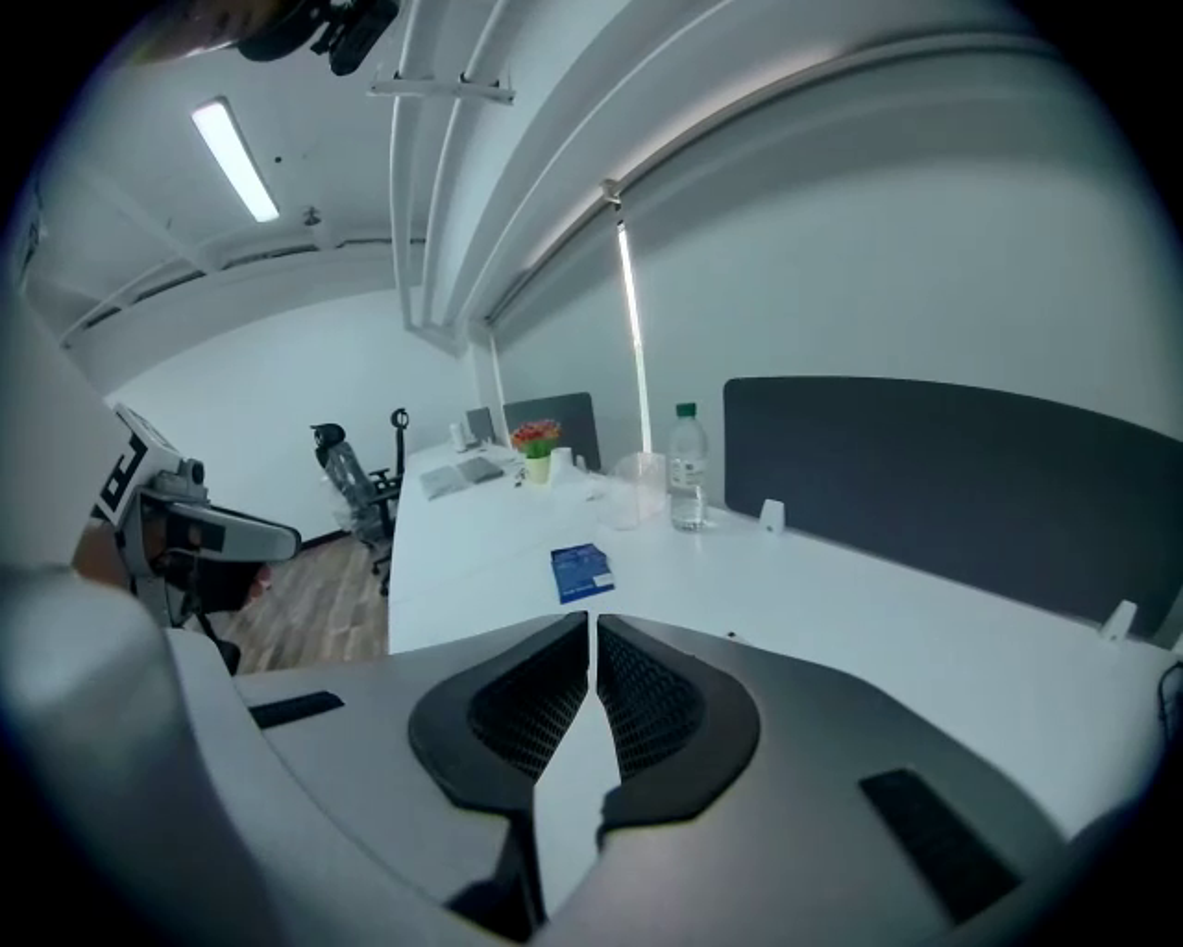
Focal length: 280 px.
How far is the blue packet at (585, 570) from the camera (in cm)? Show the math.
True span ≈ 8.3 cm
Edge pixels: (555, 578), (609, 564)
Span in pixels = √((609 − 555)² + (578 − 564)²) = 56 px
Depth = focal length × true span ÷ span in pixels = 280 × 8.3 ÷ 56 = 41.5 cm
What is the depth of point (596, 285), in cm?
102.0
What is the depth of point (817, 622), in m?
0.244
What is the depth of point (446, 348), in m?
2.730
